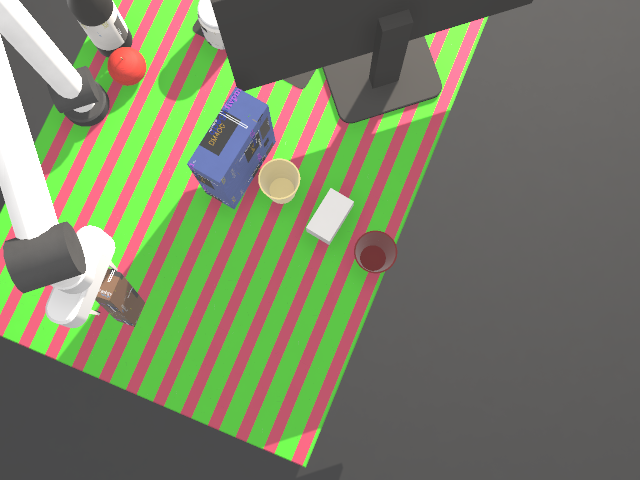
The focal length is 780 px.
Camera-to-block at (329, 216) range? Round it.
Roughly 1.5m.
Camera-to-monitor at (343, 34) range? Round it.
Roughly 1.3m.
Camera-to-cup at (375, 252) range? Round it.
Roughly 1.5m.
